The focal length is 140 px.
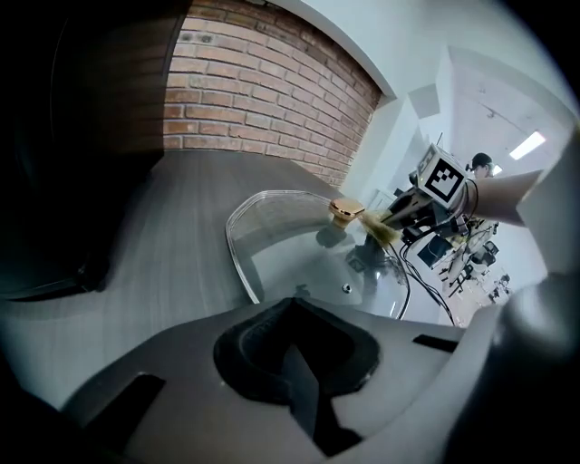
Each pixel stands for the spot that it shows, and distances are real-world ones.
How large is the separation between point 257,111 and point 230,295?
67.1cm

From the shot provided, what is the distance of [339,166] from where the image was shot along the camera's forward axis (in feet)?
3.020

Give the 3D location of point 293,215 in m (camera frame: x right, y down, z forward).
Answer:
(0.006, -0.029, 0.246)

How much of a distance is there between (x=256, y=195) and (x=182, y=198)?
0.132m

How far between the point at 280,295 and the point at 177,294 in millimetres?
100

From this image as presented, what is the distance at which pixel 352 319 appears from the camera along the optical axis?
0.066 metres

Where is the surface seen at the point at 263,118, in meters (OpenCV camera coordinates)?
(-0.117, -0.496, 0.494)

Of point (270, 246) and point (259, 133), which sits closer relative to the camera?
point (270, 246)

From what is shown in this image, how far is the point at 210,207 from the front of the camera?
201 mm

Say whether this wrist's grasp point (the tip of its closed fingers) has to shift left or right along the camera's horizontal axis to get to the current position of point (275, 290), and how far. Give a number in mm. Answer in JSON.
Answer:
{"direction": "left", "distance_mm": 22}

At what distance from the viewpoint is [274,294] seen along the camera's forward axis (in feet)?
0.438

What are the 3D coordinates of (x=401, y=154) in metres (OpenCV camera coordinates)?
(0.919, -0.637, 0.861)

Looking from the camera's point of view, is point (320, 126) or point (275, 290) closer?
point (275, 290)

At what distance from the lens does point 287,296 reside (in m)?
0.134

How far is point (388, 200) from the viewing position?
0.969m

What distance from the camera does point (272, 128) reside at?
1.781ft

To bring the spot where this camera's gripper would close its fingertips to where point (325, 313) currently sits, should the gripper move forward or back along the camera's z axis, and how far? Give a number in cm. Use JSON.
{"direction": "back", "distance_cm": 3.2}

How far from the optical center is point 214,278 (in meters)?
0.120

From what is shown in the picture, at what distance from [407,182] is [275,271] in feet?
6.330

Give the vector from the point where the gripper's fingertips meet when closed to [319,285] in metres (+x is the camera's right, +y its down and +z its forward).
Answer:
(0.025, 0.007, 0.036)

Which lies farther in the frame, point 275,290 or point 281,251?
point 281,251

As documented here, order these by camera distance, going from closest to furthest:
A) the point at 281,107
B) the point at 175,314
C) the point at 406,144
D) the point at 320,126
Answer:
the point at 175,314 → the point at 281,107 → the point at 320,126 → the point at 406,144

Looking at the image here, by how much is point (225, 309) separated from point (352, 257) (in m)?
0.180

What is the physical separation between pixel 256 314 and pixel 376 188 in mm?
1248

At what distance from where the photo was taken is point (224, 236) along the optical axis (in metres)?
0.164

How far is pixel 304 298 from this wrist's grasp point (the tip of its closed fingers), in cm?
0.9

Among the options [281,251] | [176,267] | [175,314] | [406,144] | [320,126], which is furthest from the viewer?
[406,144]
